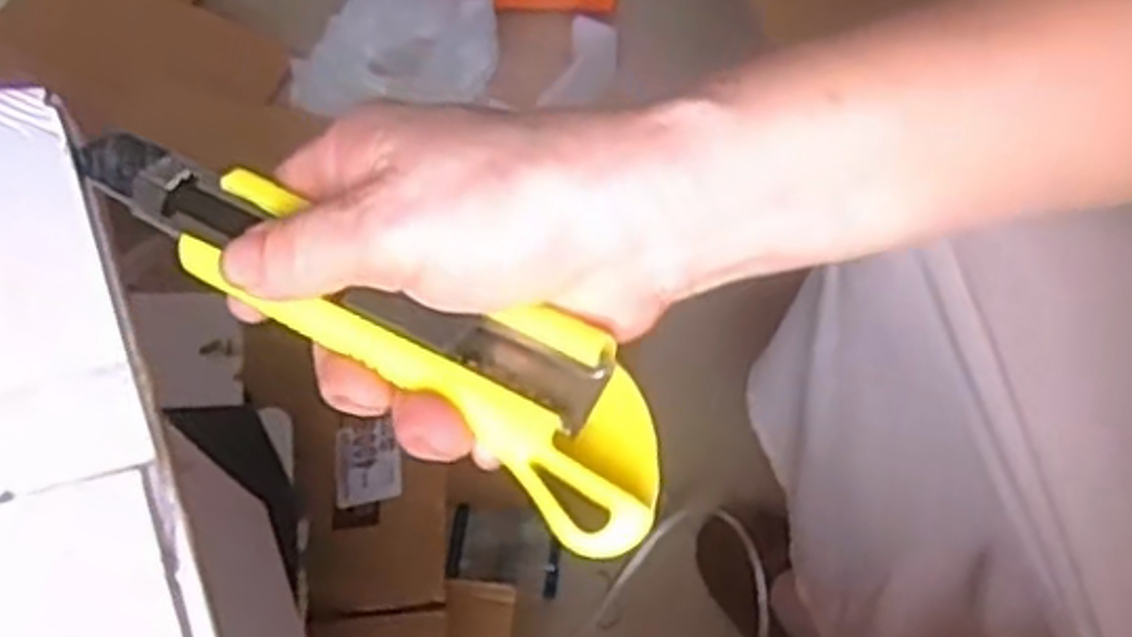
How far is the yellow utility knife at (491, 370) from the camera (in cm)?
29.3
